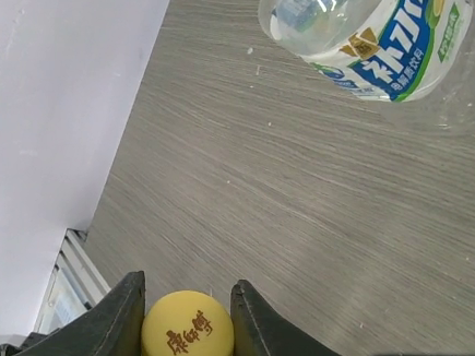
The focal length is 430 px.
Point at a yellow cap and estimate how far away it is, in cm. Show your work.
Pixel: (188, 328)
Opposite edges: (142, 343), (233, 343)
Size in the image = 233 - 142 = 91 px
Real size ≈ 2.5 cm
Distance from the camera = focal length * real size / size in the image = 430 * 2.5 / 91 = 11.8 cm
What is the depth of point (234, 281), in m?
0.42
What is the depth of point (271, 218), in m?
0.40
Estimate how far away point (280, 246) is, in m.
0.38
